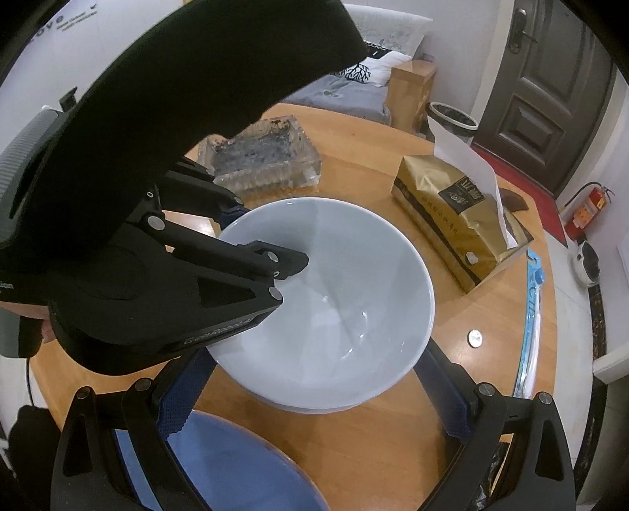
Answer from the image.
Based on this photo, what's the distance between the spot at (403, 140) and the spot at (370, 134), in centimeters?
Around 6.4 centimeters.
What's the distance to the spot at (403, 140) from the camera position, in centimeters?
It's roughly 39.1 centimeters from the lens.
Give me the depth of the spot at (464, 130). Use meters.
That's 0.910 meters.
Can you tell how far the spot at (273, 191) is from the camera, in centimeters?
Somewhere near 28.1 centimeters.
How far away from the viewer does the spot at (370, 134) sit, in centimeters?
39.4 centimeters.
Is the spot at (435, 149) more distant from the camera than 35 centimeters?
no
